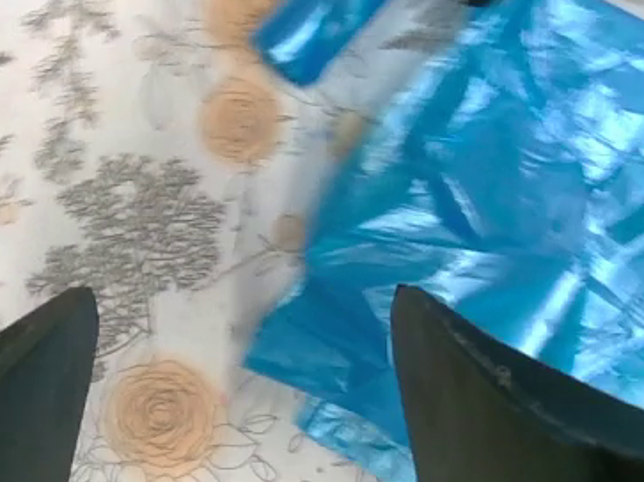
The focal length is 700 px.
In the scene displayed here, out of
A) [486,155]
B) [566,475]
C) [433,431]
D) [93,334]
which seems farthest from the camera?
[486,155]

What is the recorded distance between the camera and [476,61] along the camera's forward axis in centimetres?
23.6

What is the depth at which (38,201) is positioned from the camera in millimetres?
238

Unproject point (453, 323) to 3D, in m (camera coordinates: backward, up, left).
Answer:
(-0.124, -0.014, -0.022)

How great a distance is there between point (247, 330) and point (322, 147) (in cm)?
6.8

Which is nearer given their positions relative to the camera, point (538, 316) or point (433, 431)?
point (433, 431)

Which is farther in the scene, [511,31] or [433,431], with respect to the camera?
[511,31]

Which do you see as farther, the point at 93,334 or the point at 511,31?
the point at 511,31

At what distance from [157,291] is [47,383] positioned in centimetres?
13.0

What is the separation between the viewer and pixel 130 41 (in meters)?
0.24

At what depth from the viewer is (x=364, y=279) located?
0.747ft

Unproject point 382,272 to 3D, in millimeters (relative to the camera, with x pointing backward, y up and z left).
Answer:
(-227, -10, -19)

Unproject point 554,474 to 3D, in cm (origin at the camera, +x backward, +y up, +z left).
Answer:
(-7.5, -2.4, -2.4)

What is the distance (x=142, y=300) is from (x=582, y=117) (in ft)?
0.53

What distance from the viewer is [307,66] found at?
23.2 cm

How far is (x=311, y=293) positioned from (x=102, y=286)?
0.241ft

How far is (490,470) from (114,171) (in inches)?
7.14

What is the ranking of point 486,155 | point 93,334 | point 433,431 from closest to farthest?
point 433,431 → point 93,334 → point 486,155

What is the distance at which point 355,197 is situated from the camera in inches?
8.93

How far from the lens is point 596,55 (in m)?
0.24

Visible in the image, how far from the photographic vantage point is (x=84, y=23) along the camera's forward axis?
0.24 m

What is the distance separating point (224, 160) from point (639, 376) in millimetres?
155

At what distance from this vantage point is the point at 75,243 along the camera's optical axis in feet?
0.78
